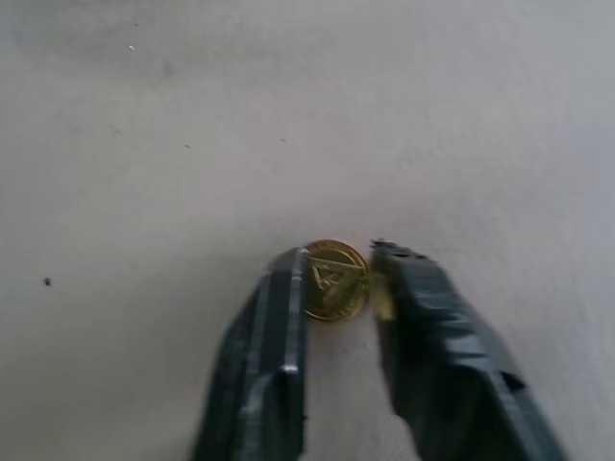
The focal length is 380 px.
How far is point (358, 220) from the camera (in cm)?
11.5
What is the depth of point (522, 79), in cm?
13.8
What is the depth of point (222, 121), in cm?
12.4
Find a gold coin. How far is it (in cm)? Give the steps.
Position in the image: (335, 280)
Opposite edges: (336, 240), (336, 322)
Size in pixels = 322 − 240 = 82 px
True size ≈ 2.3 cm
Distance from the camera = focal length × true size / size in pixels = 380 × 2.3 / 82 = 10.7 cm
